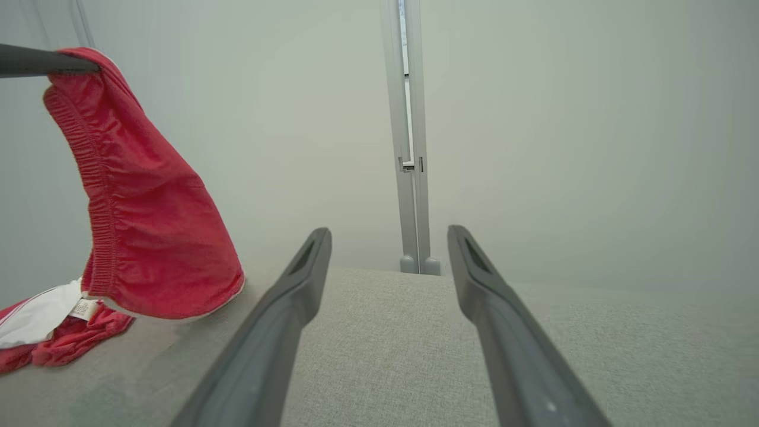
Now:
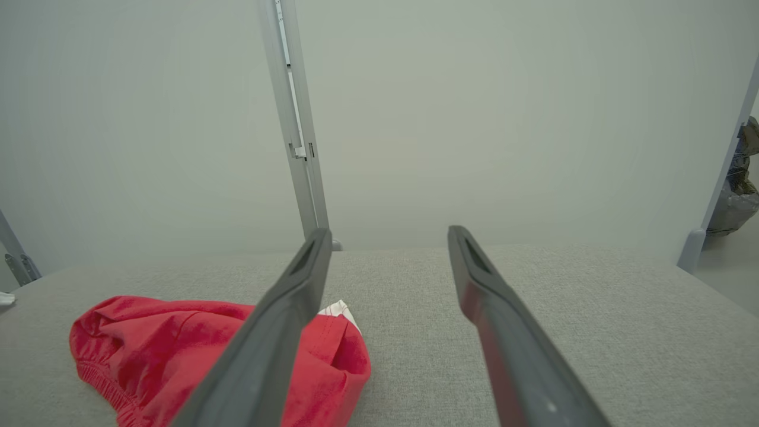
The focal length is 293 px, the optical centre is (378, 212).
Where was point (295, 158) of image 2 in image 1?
[403, 172]
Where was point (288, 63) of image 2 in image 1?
[406, 72]
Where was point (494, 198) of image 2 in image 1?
[638, 232]
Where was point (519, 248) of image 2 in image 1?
[698, 308]
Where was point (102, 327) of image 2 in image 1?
hidden
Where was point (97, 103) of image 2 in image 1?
[230, 114]
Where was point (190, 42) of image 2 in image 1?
[314, 58]
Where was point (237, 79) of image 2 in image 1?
[354, 92]
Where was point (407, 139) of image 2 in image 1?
[531, 157]
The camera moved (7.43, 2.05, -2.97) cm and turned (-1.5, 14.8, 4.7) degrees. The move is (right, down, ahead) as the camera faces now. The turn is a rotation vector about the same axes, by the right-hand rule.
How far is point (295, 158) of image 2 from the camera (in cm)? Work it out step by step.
Match in image 1: (403, 172)
Lens distortion: small
Without the rotation = (403, 172) rotated by (1.5, -14.8, -4.7) degrees = (323, 165)
Disparity in x = 323 - 295 = 28 px
Pixels from centre = 323 - 378 = -55 px
Depth = (focal length × move right - pixels from centre × move ahead) / disparity = (293 × 7.43 - (-55) × (-2.97)) / 28 = (2176.99 - 163.35) / 28 = 2013.64 / 28 = 71.9 cm
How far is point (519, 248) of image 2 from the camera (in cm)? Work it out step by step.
Match in image 1: (698, 308)
Lens distortion: too large to triangulate
Depth by eye ≈ 44.8 cm
